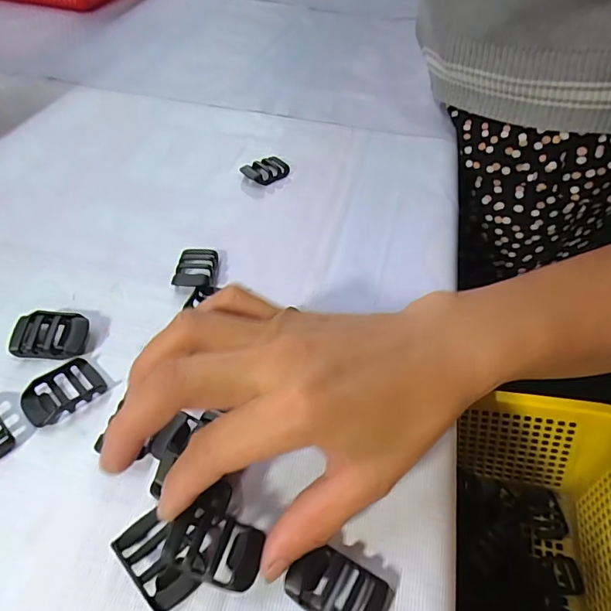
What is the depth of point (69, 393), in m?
0.241
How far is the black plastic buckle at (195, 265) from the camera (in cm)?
30.4
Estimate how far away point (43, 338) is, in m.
0.259
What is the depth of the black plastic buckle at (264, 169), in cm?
38.6
